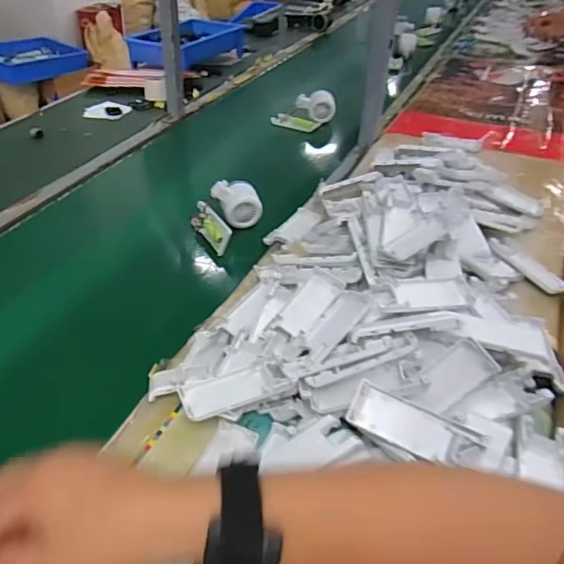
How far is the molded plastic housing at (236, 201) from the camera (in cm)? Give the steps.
Edges: (210, 195), (258, 195)
Actual span ≈ 7.3 cm
Apparent span = 258 − 210 = 48 px
Focal length ≈ 510 px
Depth = focal length × actual span ÷ apparent span = 510 × 7.3 ÷ 48 = 77.6 cm
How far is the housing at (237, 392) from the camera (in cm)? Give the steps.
Edges: (183, 409), (288, 377)
Actual span ≈ 9.9 cm
Apparent span = √((288 − 183)² + (409 − 377)²) = 110 px
Depth = focal length × actual span ÷ apparent span = 510 × 9.9 ÷ 110 = 45.9 cm
